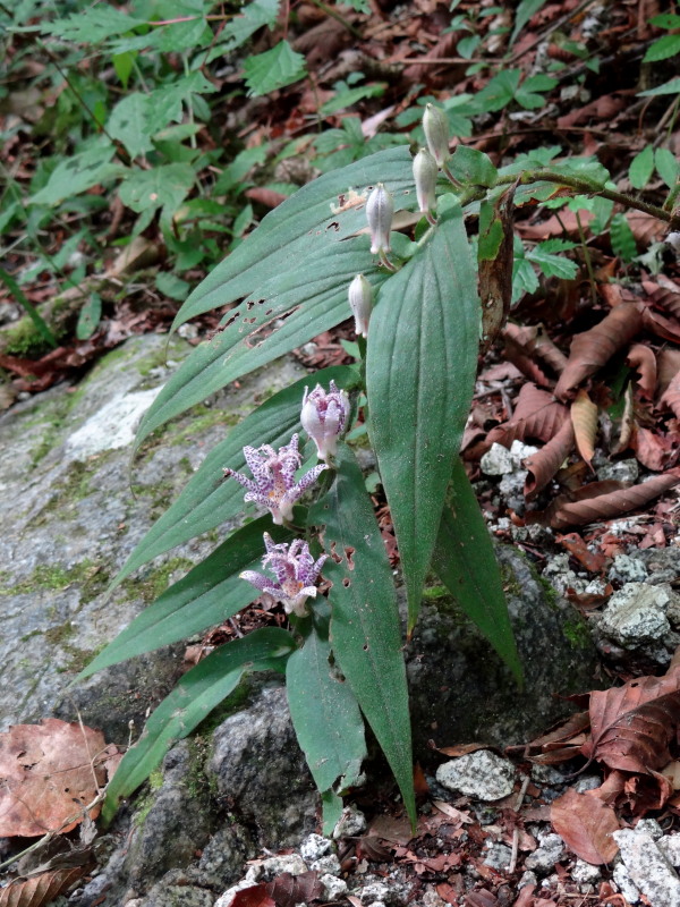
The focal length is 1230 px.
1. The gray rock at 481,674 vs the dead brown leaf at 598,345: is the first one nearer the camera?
yes
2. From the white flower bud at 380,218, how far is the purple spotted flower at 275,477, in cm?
10.5
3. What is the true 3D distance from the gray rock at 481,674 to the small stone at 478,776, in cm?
4.2
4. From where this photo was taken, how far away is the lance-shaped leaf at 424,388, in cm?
42.6
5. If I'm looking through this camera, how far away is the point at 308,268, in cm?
48.2
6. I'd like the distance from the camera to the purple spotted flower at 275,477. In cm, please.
47.2
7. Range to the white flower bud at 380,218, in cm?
45.0
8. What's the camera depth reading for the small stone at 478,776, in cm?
48.5
